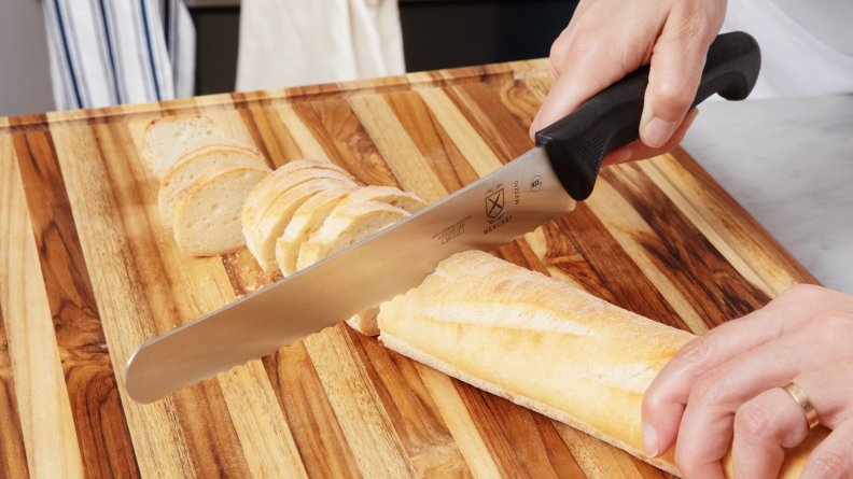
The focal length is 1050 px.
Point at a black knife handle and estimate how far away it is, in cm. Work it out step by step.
Position in the image: (627, 109)
Edge pixels: (551, 158), (756, 46)
Size in the image = sqrt((756 - 551)^2 + (158 - 46)^2) = 234 px
Actual size: about 12.6 cm
Distance from the camera = focal length * actual size / size in the image = 1050 * 12.6 / 234 = 56.5 cm
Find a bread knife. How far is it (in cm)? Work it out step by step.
Position in the image: (425, 235)
Edge pixels: (128, 394), (757, 54)
Size in the image = sqrt((757 - 128)^2 + (394 - 54)^2) = 715 px
Actual size: about 37.3 cm
Distance from the camera = focal length * actual size / size in the image = 1050 * 37.3 / 715 = 54.8 cm
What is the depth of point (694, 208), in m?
0.680
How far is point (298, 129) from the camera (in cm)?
74.1
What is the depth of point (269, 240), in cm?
60.5
